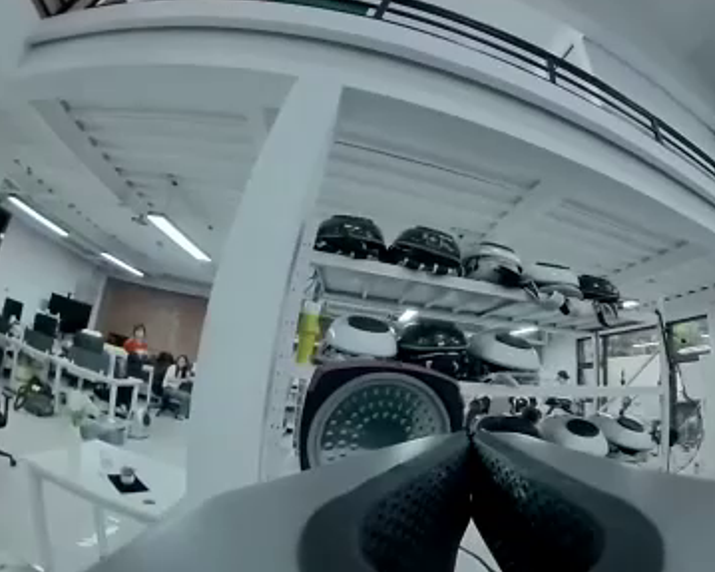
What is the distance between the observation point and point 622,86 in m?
2.116

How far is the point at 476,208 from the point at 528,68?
1.245 meters

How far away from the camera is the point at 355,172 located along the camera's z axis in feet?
7.743

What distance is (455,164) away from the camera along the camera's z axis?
6.568 ft

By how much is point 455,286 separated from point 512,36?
220.1 centimetres

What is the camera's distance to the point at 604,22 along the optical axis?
6.681 feet

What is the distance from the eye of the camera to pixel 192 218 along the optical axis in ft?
12.135

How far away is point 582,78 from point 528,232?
4.970 feet

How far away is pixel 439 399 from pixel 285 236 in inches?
33.33

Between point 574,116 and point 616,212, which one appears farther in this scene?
point 616,212

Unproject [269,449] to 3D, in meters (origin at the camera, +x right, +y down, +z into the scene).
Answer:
(-0.337, 0.567, 1.045)

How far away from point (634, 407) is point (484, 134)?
522.0 centimetres

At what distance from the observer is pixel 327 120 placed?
1251mm

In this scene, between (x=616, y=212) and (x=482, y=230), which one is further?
(x=482, y=230)

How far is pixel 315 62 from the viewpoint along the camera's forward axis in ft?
4.379

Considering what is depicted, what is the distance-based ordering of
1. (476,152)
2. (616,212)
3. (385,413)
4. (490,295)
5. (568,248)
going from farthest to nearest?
1. (568,248)
2. (616,212)
3. (476,152)
4. (490,295)
5. (385,413)

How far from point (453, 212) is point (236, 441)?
7.731ft

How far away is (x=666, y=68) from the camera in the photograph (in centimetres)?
200.6

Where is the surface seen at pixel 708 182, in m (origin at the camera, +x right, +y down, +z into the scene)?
(2.665, -0.893, 1.255)

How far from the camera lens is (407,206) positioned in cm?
267.3

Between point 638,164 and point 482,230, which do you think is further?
point 482,230

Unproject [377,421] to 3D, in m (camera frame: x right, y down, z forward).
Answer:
(0.023, 0.219, 0.474)

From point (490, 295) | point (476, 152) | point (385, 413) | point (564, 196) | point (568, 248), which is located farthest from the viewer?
point (568, 248)
